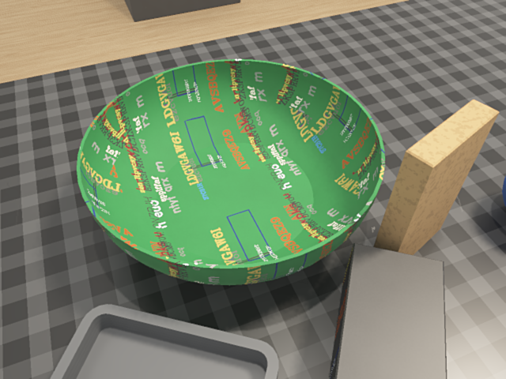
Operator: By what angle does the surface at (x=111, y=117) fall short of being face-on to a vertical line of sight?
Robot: 83 deg.
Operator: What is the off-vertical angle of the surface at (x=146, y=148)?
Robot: 50 deg.
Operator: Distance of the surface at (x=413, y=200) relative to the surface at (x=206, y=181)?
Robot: 0.155 m.
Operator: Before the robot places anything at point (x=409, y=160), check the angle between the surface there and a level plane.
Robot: 90 deg.
